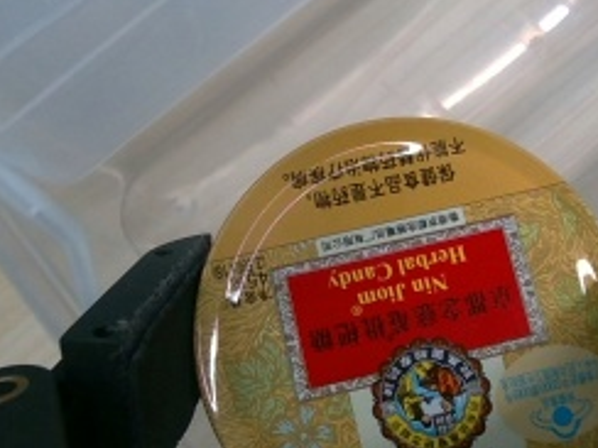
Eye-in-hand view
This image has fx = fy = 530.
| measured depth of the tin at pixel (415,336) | 7.8 centimeters |
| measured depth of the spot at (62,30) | 27.8 centimeters |
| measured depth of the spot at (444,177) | 8.2 centimeters |
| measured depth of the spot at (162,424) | 7.6 centimeters |
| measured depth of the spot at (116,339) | 6.9 centimeters |
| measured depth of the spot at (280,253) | 8.2 centimeters |
